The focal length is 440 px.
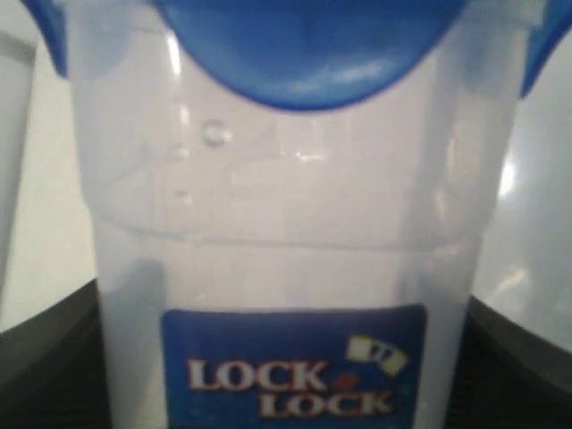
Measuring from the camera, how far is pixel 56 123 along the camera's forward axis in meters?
0.463

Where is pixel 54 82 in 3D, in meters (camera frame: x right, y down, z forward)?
(-0.253, -0.123, 0.490)

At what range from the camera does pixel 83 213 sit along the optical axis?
1.273 ft

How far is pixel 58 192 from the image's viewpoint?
0.424m

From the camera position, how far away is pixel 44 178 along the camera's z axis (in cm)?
45.0

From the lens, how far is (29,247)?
432 millimetres

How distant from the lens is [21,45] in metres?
0.572

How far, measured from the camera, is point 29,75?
54.5cm

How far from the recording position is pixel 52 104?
1.579 ft

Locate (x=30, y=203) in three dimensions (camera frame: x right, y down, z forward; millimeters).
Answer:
(-259, 9, 454)

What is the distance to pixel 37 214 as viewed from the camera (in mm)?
438
